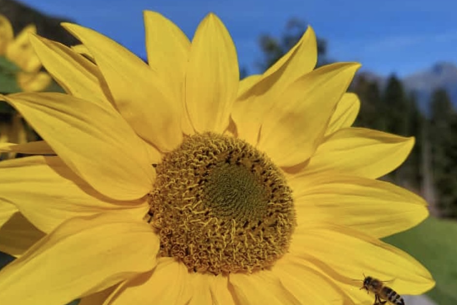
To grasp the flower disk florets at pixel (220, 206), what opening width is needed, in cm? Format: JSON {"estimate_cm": 4.9}
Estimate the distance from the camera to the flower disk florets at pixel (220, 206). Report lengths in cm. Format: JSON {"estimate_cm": 33.3}
